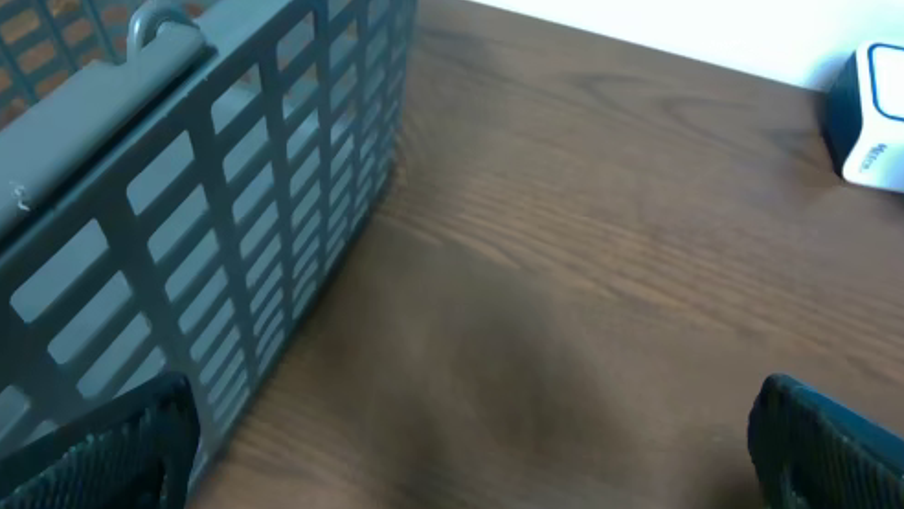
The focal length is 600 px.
the basket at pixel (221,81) alignment move from the tool axis	0.062 meters left / 0.032 meters up.
the basket camera depth	0.149 meters.
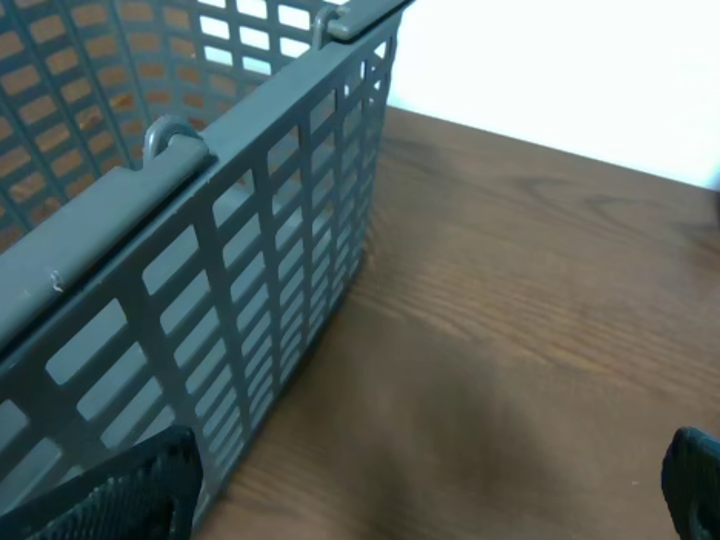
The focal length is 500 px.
the basket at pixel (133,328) camera depth	0.157 meters.
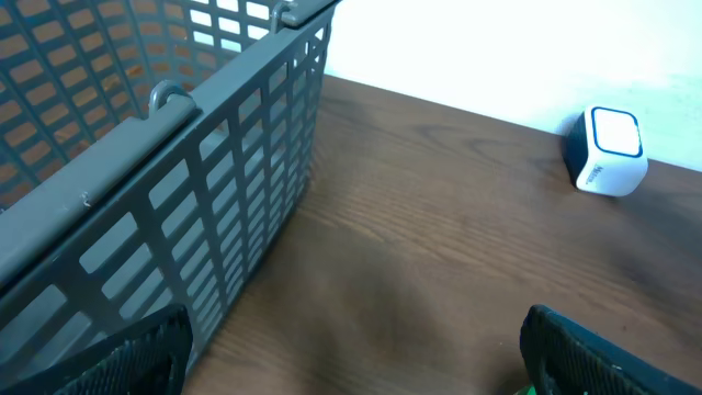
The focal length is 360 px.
the basket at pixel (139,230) camera depth	0.151 meters.
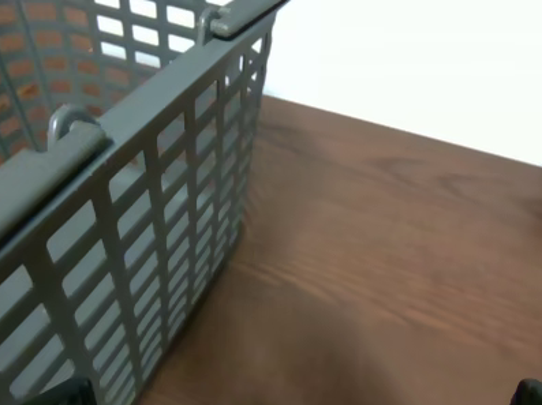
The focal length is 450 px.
the basket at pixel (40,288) camera depth	0.158 meters.
